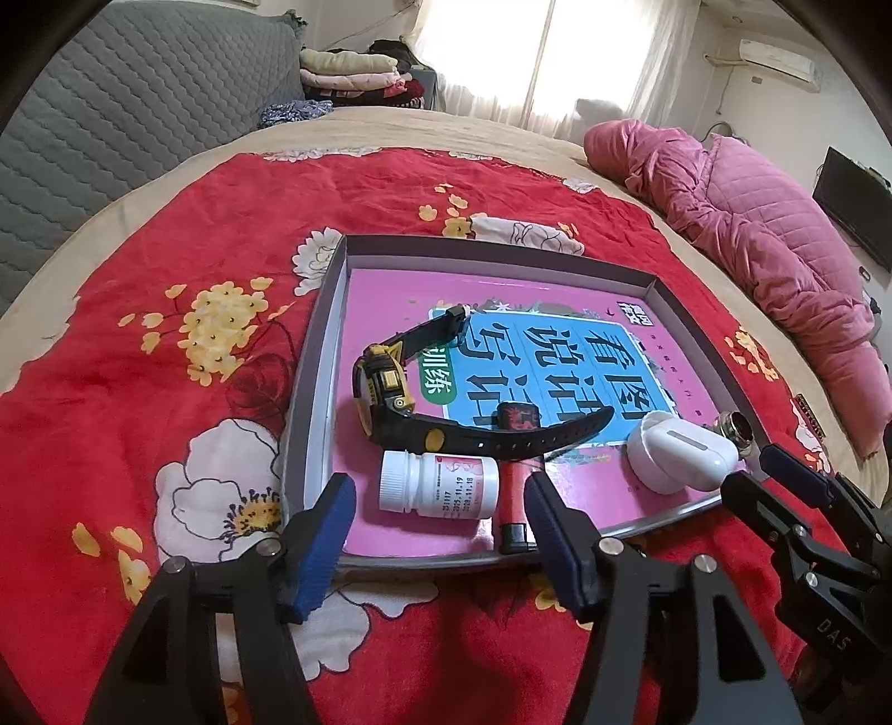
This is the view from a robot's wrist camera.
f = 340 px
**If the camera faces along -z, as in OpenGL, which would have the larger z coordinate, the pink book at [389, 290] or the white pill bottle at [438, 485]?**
the white pill bottle

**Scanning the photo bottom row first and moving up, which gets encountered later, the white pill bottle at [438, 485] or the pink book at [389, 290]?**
the pink book

